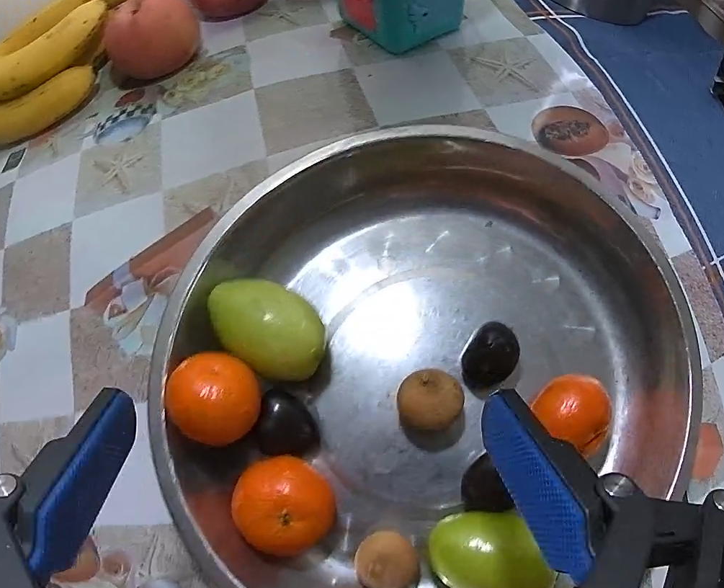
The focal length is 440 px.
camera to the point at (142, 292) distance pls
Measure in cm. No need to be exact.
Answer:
22
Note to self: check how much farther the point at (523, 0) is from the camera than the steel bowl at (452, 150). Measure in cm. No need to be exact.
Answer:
9
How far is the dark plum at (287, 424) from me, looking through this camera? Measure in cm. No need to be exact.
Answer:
17
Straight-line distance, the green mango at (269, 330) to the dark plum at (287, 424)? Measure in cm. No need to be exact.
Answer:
4
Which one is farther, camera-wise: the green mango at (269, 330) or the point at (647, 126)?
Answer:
point at (647, 126)
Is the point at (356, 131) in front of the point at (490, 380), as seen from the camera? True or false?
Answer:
false
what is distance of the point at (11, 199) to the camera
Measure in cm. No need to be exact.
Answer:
25
